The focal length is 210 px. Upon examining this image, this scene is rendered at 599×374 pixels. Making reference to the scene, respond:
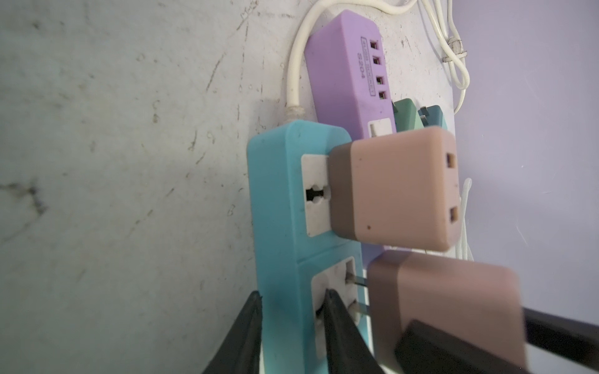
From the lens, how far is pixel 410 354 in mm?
69

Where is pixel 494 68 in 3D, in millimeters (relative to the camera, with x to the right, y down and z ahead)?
(415, -224, 435)

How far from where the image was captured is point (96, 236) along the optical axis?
0.07m

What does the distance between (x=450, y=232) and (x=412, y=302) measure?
27mm

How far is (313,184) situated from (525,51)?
0.59m

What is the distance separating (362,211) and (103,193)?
93mm

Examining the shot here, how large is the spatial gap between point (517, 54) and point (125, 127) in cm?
64.1

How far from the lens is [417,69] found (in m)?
0.29

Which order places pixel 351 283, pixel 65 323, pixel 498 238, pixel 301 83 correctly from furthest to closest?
1. pixel 498 238
2. pixel 301 83
3. pixel 351 283
4. pixel 65 323

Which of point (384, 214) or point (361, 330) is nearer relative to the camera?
point (384, 214)

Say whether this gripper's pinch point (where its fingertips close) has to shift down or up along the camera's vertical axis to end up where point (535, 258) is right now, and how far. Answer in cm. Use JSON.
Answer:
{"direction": "down", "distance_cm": 8.0}

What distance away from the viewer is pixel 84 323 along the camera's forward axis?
0.217 ft

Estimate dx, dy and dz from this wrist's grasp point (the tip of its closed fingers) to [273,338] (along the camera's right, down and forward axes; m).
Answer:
(-0.009, 0.016, 0.004)

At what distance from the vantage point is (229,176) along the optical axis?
0.10m

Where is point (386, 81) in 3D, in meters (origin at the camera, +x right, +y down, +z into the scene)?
(0.066, -0.069, 0.150)

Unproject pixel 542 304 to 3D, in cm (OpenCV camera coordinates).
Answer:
(46.6, 21.1, 39.3)

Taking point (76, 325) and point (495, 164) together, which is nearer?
point (76, 325)

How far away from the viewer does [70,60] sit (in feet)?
0.22

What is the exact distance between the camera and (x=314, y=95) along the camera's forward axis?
0.14 meters

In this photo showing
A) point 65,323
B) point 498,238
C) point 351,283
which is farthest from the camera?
point 498,238

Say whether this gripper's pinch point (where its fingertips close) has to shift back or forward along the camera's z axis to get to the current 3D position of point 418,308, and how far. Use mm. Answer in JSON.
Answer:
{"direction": "back", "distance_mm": 21}

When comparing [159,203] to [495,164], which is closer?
[159,203]

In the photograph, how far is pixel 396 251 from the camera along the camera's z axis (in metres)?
0.09

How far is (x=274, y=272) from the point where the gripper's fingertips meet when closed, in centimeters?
1.6

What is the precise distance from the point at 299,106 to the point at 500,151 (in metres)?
0.52

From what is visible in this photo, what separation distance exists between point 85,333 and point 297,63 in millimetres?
147

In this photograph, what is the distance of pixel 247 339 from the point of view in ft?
0.22
